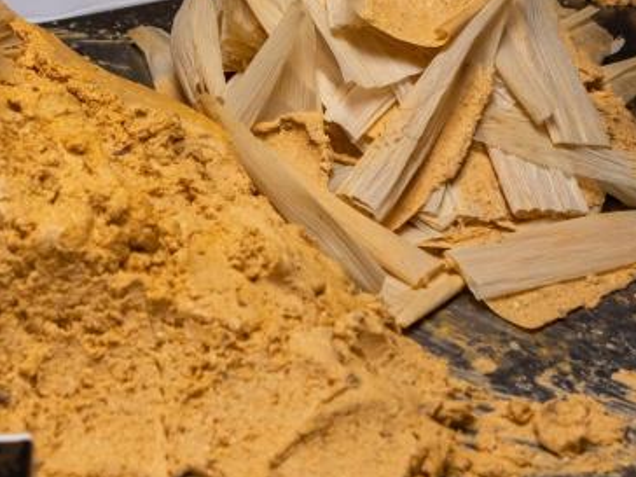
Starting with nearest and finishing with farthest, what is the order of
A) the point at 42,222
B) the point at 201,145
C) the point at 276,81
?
the point at 42,222 < the point at 201,145 < the point at 276,81

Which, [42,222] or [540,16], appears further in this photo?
[540,16]

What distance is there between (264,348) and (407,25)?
2.52 feet

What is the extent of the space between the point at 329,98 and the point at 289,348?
65 cm

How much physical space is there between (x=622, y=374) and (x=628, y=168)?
1.52ft

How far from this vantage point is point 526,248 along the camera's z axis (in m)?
1.87

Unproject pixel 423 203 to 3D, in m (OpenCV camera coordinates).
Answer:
(0.15, -0.05, 1.95)

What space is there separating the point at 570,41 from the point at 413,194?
0.61m

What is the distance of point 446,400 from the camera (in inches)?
61.3

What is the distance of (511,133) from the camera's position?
205cm

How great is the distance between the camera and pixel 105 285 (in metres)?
1.48

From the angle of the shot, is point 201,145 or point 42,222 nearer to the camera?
point 42,222

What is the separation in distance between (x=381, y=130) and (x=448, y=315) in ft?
1.16

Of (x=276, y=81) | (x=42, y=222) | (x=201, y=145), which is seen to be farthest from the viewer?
(x=276, y=81)

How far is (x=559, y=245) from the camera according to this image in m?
1.90

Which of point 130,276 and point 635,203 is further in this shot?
point 635,203

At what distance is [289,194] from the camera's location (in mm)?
1863

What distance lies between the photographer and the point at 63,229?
4.68 ft

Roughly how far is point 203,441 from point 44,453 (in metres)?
0.17

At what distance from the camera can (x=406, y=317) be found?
1750 millimetres

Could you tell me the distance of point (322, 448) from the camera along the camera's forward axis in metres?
1.45

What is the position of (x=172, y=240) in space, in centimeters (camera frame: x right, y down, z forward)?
(-17, 0, 154)

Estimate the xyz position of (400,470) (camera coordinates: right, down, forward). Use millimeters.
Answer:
(87, 246, 1443)
